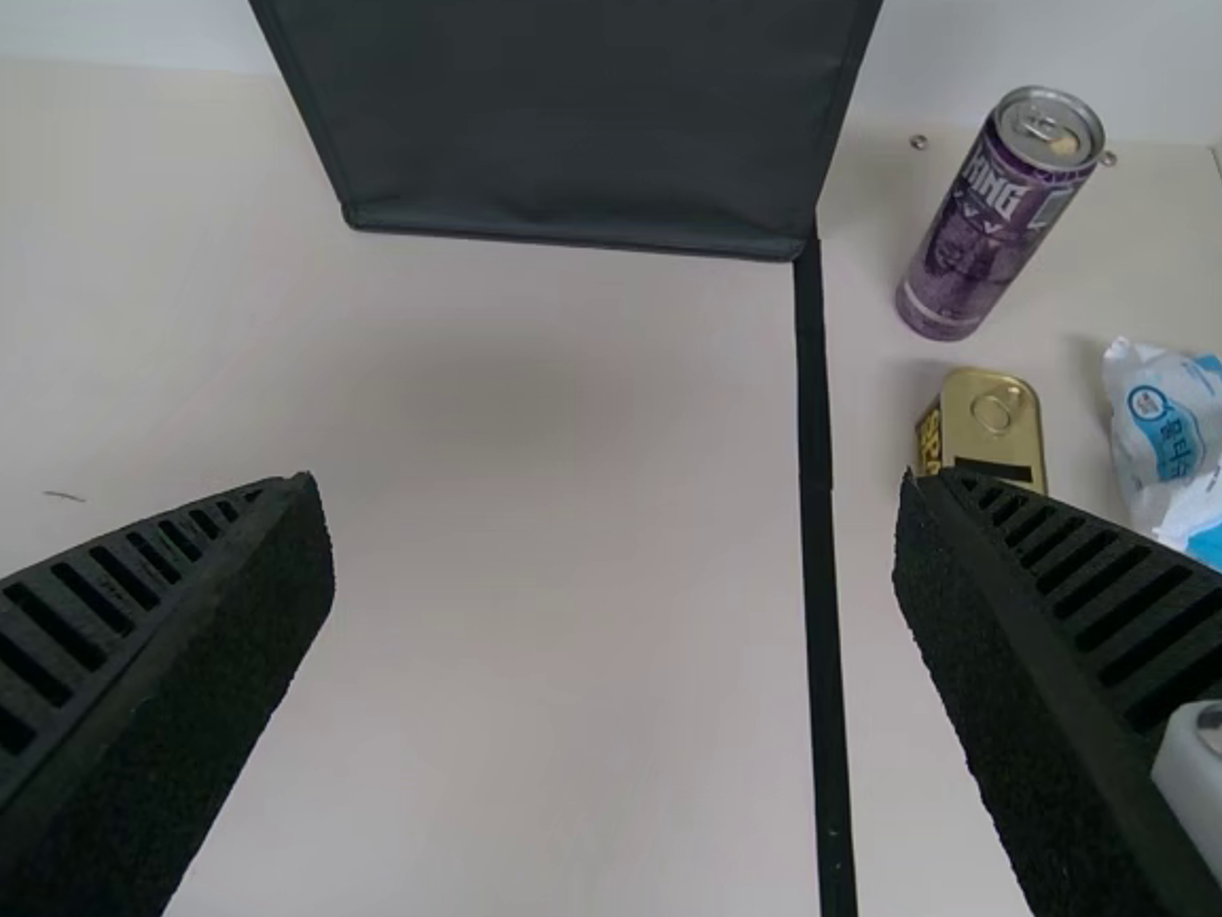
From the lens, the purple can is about 39.3 centimetres away.
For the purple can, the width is 5.4 centimetres.
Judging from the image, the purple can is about 15.3 centimetres long.
